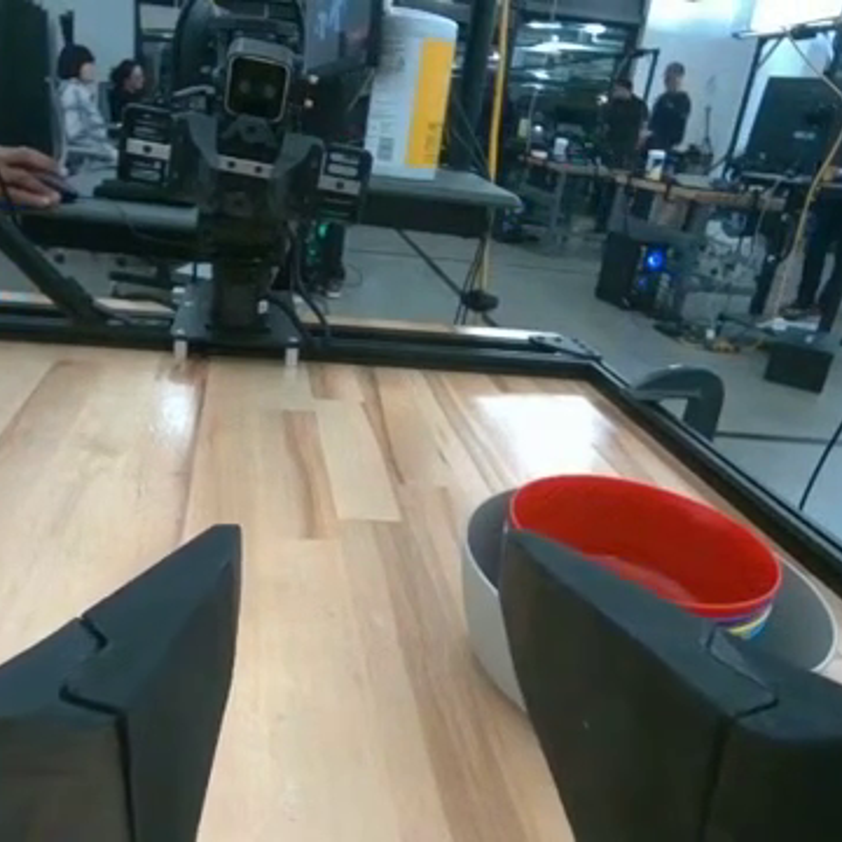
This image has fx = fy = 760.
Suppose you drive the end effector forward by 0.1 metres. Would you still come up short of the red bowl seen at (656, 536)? Yep
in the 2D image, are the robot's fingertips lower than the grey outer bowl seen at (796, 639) Nope
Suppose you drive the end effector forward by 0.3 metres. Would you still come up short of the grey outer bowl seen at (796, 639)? Nope
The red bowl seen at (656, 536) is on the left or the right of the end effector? right
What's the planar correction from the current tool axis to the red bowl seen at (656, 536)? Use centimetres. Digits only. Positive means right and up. [16.5, -13.4]
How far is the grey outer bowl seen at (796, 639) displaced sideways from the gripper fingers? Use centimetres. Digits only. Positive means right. 19.7
